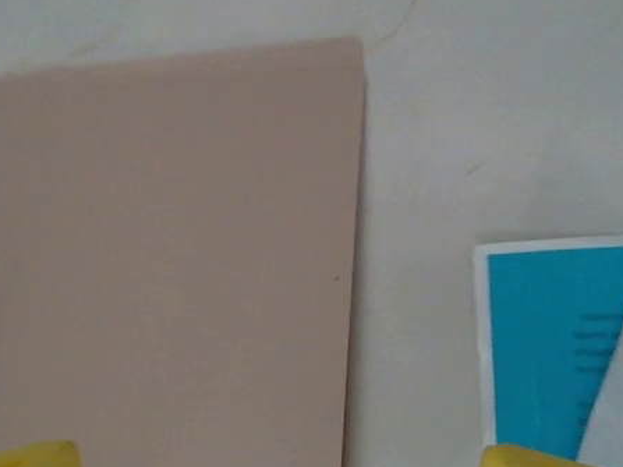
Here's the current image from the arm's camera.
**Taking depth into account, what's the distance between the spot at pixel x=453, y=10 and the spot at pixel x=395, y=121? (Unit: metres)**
0.044m

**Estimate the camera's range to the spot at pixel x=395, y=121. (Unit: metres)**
0.215m

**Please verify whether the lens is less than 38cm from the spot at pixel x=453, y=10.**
Yep

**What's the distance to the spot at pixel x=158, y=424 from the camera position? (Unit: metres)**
0.259m

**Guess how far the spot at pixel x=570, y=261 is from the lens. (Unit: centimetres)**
19.7cm

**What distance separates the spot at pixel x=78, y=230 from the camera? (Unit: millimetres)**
270mm

